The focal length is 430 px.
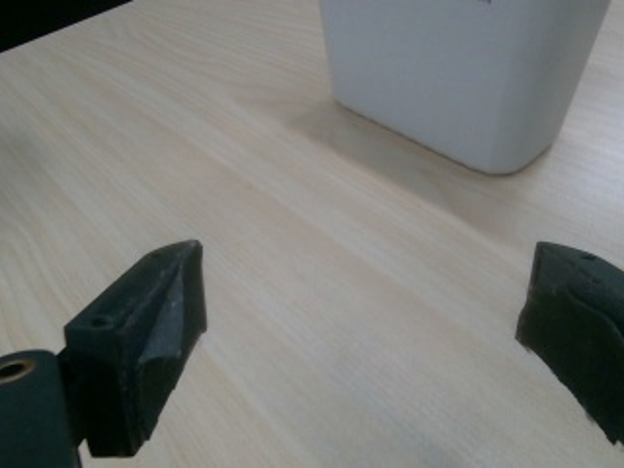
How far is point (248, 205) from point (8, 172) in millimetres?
180

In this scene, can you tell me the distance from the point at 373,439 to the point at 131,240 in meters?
0.162

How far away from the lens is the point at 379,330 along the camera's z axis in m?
0.180

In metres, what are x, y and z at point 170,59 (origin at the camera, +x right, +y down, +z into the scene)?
(-0.124, -0.154, 0.376)

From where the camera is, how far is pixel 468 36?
18.1 centimetres

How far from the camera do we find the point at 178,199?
0.251m

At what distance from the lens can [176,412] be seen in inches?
6.63

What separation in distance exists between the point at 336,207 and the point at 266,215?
3.9 cm

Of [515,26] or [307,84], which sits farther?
[307,84]

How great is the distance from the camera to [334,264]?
8.11 inches

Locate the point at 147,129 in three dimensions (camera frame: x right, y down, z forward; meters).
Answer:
(-0.117, -0.074, 0.305)

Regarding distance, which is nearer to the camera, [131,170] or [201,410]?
[201,410]

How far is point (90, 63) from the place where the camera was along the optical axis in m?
0.391

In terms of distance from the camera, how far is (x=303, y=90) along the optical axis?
312 mm

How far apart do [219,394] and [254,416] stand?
18 mm

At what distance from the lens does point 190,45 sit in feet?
1.276

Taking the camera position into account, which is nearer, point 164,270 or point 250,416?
point 164,270

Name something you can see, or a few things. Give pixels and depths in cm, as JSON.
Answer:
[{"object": "holder", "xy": [463, 67], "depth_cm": 19.4}]
